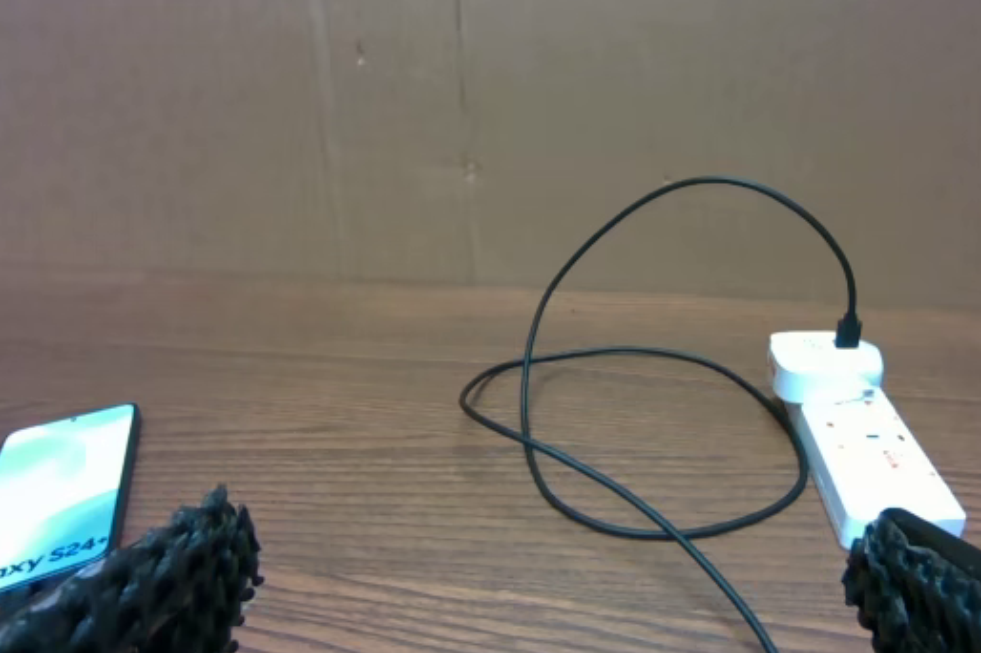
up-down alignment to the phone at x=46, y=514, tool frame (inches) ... down: 7
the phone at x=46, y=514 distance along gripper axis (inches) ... 7
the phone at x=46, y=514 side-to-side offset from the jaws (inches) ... left: 11
